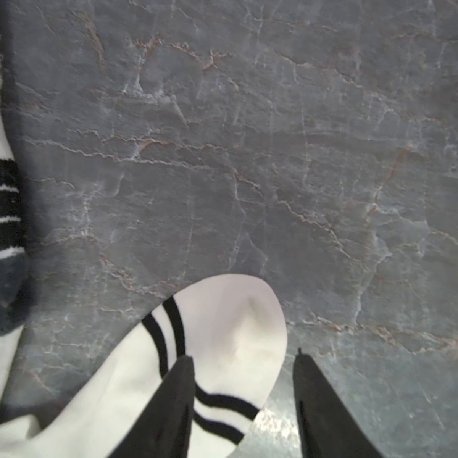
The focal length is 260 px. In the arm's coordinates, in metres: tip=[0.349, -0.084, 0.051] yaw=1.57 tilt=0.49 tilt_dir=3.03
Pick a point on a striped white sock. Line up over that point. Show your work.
Striped white sock: pixel (226, 325)
Spot straight below the gripper: (234, 332)
Gap right in the image ≈ -0.004 m
Gap up in the image ≈ 0.003 m
Image right, in the arm's axes = (cos(yaw), sin(yaw)) = (cos(1.57), sin(1.57)) = (0.001, 1.000)
Image up, in the arm's axes = (-sin(yaw), cos(yaw)) = (-1.000, 0.001)
Move = gap right · image right + gap up · image up = -0.004 · (0.001, 1.000) + 0.003 · (-1.000, 0.001) = (-0.003, -0.004) m
Goal = tip + move = (0.349, -0.084) + (-0.003, -0.004) = (0.346, -0.088) m
Length of the move = √((-0.003)² + (-0.004)²) = 0.005 m
Lined up to begin with (within 0.02 m)? 0.005 < 0.02, so yes
